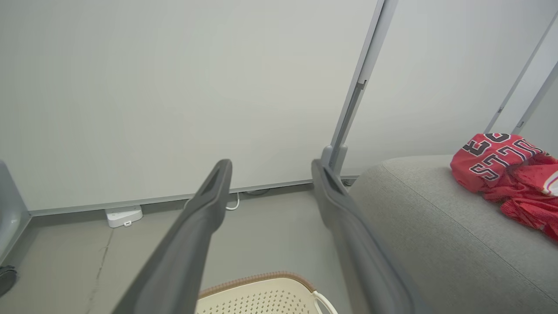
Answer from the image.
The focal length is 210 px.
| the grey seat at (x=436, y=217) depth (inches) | 16 |
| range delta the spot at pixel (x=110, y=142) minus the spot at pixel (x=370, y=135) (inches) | -15 |
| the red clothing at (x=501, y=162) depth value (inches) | 15 |
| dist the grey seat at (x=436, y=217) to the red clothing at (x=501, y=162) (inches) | 6 |
